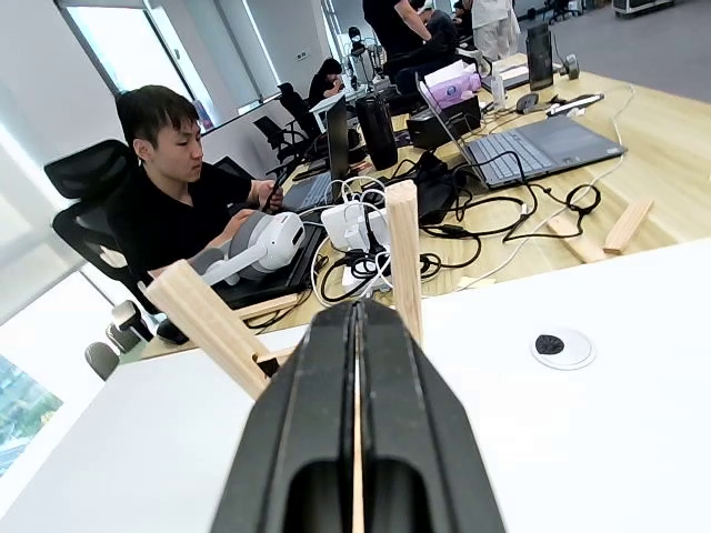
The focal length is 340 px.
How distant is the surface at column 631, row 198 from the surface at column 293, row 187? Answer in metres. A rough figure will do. 0.90 m
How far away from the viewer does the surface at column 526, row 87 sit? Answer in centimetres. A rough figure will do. 121 cm
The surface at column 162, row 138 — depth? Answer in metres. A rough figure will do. 0.85 m
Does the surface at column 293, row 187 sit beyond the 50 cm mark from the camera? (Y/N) Y
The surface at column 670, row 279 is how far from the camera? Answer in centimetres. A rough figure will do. 37 cm
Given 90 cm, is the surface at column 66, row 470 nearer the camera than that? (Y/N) Y
